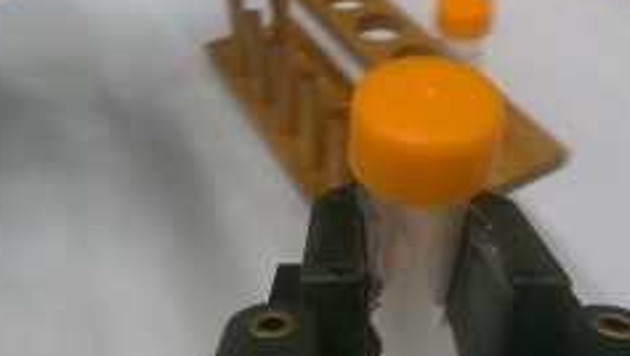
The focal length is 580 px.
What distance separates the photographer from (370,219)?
76 millimetres

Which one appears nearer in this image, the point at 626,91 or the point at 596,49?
the point at 626,91

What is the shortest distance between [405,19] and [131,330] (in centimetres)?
19.0

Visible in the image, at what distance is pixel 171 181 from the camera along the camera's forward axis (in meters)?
0.325

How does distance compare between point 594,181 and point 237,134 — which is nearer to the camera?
point 594,181

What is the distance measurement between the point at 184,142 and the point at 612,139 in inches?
10.04

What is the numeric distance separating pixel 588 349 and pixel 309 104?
0.222 m

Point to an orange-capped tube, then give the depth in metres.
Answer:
(416, 216), 0.070 metres

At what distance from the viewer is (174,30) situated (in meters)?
0.431

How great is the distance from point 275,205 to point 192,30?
18.4 centimetres

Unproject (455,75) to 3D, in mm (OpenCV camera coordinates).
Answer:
(16, -12, 66)

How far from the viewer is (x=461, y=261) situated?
0.087 metres

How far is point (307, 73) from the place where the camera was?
0.270 meters

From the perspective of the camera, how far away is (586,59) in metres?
0.393

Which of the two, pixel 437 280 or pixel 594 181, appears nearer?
pixel 437 280

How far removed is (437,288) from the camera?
83mm

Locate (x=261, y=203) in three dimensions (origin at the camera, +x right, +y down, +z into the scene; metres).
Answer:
(-0.028, 0.014, 0.312)

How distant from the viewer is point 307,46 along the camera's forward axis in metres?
0.386
